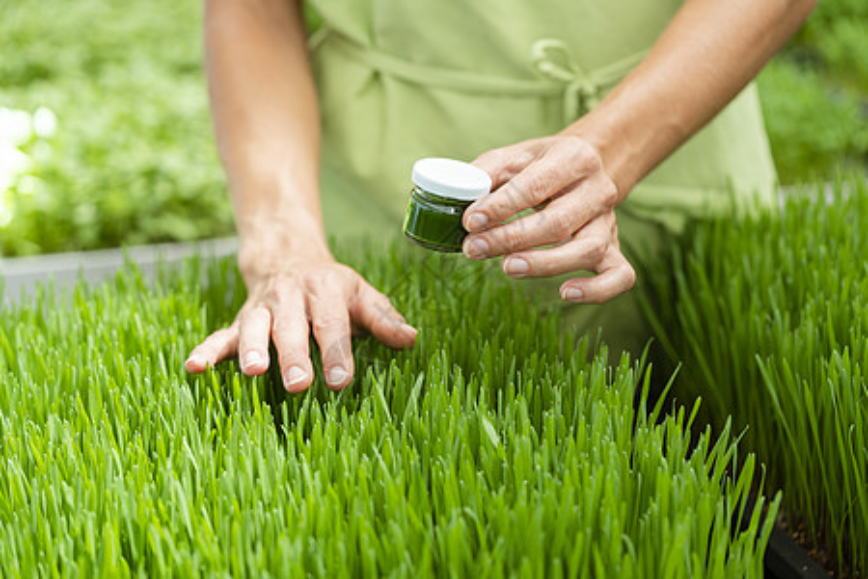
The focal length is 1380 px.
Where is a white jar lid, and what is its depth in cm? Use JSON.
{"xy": [452, 178], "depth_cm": 83.3}
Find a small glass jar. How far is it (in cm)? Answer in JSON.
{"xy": [442, 201], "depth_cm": 83.9}
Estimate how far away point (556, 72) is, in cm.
116.1
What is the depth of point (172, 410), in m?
0.86
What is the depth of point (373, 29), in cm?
121.8
